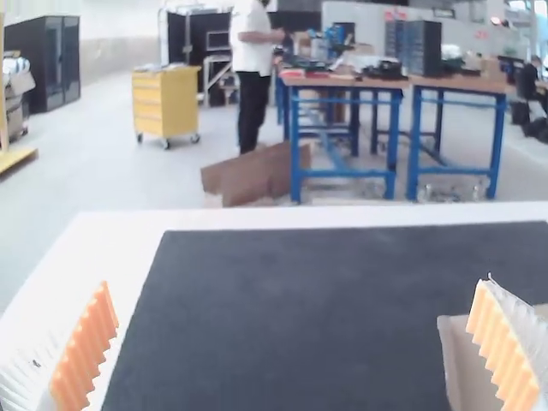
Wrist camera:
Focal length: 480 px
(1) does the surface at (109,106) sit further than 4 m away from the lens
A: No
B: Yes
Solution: B
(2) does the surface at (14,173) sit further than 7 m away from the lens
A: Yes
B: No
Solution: B
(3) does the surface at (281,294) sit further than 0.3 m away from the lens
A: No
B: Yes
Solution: B
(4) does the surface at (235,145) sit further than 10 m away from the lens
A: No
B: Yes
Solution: A
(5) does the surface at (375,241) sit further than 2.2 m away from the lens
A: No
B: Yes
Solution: A
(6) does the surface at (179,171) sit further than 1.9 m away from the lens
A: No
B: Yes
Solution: B
